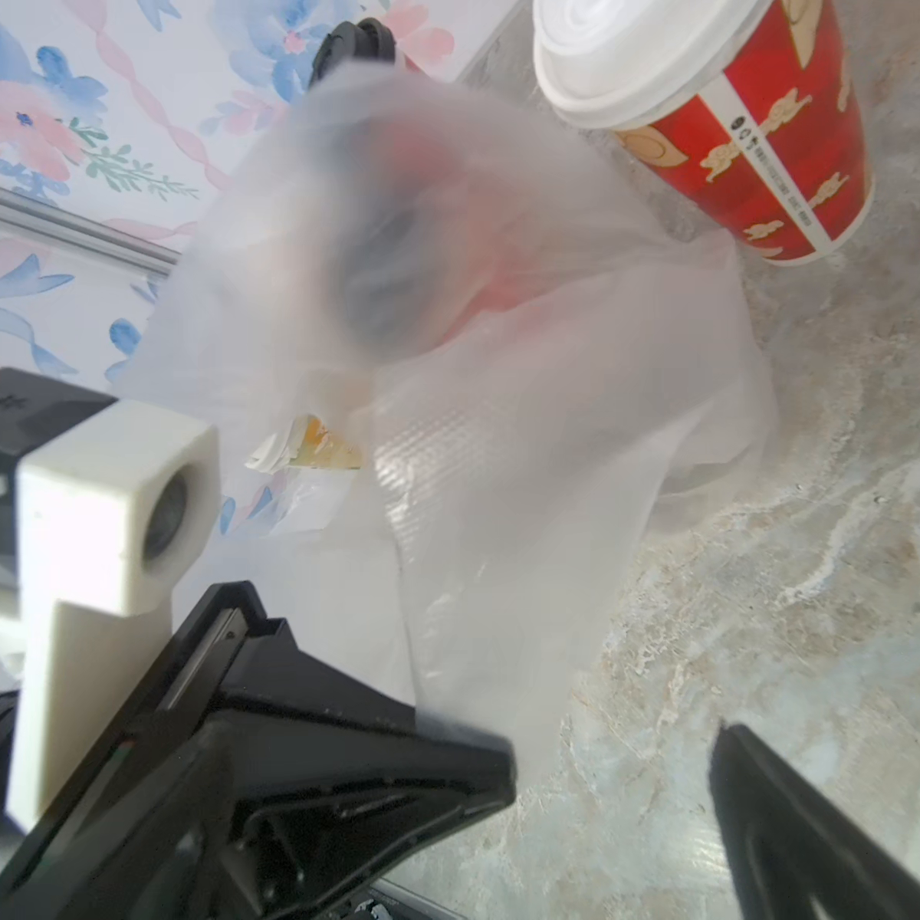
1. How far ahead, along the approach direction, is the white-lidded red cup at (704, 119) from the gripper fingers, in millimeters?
142
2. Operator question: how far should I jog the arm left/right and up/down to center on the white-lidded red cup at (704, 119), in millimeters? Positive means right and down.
[73, -106]
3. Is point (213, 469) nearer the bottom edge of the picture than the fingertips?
no
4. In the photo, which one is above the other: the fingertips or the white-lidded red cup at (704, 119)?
the white-lidded red cup at (704, 119)
